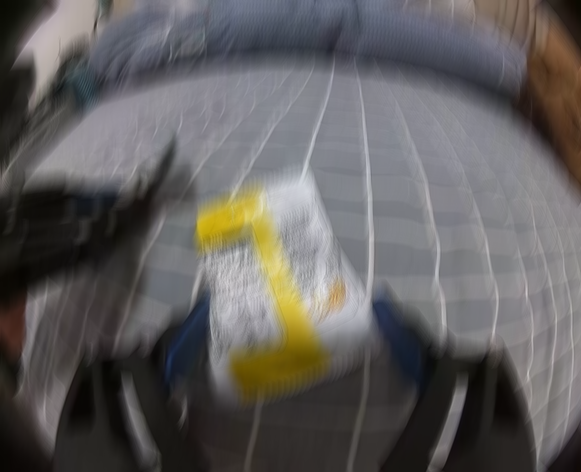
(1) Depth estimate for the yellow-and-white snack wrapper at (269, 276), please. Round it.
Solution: Around 4 inches.
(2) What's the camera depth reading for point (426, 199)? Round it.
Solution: Around 6 inches.
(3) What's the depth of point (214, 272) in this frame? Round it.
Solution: Around 5 inches.
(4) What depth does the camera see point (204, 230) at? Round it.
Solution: Around 5 inches.
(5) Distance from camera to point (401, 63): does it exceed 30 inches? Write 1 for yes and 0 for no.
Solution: 0
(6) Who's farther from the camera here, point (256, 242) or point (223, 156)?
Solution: Point (223, 156).
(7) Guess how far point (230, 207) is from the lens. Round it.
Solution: Around 5 inches.
